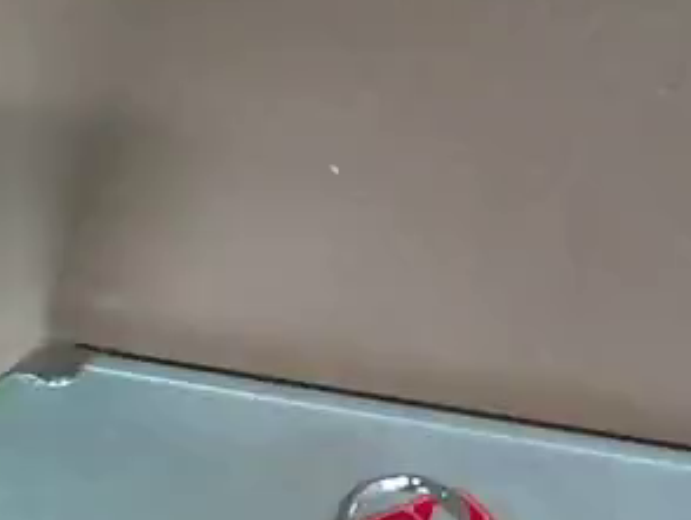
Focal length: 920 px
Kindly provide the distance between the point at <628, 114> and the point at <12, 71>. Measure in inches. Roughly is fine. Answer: Approx. 6 inches
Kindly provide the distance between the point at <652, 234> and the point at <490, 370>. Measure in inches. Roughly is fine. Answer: Approx. 2 inches
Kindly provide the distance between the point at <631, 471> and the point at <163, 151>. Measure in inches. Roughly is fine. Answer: Approx. 5 inches
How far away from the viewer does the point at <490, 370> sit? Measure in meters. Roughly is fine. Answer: Approx. 0.23 meters
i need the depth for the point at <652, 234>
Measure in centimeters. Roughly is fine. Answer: Approx. 20 centimeters
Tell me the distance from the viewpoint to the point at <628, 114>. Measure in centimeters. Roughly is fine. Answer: Approx. 20 centimeters
